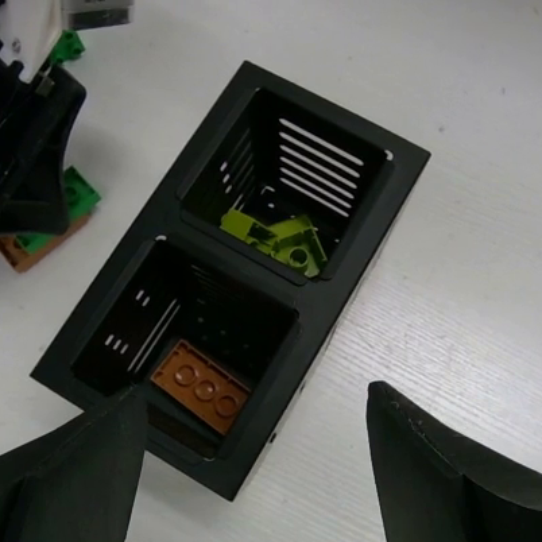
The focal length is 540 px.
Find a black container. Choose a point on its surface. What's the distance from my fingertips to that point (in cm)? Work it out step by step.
Where the fingertips would meet: at (256, 396), depth ≈ 14.9 cm
Black container: at (277, 154), depth ≈ 31.7 cm
Forward = object depth − fingertip depth = 31.7 − 14.9 = 16.8 cm
Right of the fingertips ≈ 0.6 cm
Down from the fingertips ≈ -12.2 cm
Total distance = √(forward² + right² + down²) = √(16.8² + 0.6² + (-12.2)²) = 20.8 cm
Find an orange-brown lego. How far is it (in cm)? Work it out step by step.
Location: (186, 376)
Edges: (187, 407), (218, 366)
Size in the image = √((218 − 187)² + (407 − 366)²) = 51 px
Real size ≈ 3.2 cm
Distance = focal length × real size ÷ size in the image = 540 × 3.2 ÷ 51 = 33.9 cm
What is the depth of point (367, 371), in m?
0.364
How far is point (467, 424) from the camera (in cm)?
35.5
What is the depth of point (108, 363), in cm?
26.9
